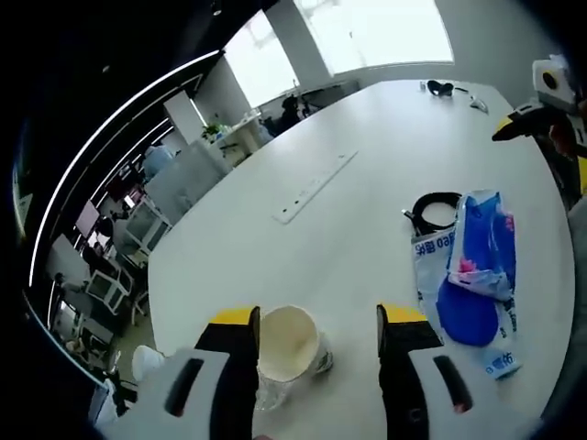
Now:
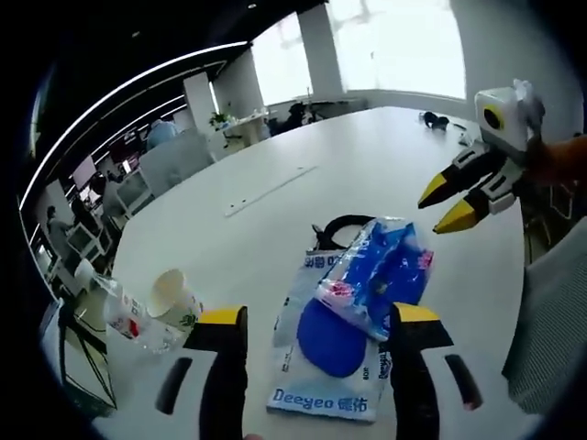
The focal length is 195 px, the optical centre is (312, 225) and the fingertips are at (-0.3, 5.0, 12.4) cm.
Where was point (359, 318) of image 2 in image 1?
[493, 287]
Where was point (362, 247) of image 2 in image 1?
[466, 223]
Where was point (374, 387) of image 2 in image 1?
[513, 340]
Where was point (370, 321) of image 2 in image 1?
[505, 285]
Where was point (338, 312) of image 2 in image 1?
[474, 287]
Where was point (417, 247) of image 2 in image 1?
[502, 213]
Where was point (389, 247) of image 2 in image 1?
[489, 217]
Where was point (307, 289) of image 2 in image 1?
[432, 277]
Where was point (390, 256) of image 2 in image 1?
[493, 225]
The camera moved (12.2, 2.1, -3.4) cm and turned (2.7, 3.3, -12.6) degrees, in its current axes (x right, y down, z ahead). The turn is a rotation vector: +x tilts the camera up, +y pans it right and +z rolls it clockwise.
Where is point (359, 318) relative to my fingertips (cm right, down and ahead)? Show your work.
In image 1: (493, 287)
Lens distortion: too large to triangulate
Depth ≈ 17.7 cm
Right of the camera ≈ 4.8 cm
Down from the camera ≈ 9.4 cm
From the fingertips = (right, down, depth) - fingertips = (4.8, 9.4, 17.7) - (-0.3, 5.0, 12.4) = (5.1, 4.4, 5.3) cm
Between the fingers? no
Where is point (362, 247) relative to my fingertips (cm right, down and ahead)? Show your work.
In image 1: (466, 223)
Lens distortion: too large to triangulate
Depth ≈ 24.1 cm
Right of the camera ≈ 6.4 cm
Down from the camera ≈ 2.8 cm
From the fingertips = (right, down, depth) - fingertips = (6.4, 2.8, 24.1) - (-0.3, 5.0, 12.4) = (6.7, -2.2, 11.7) cm
Between the fingers? no
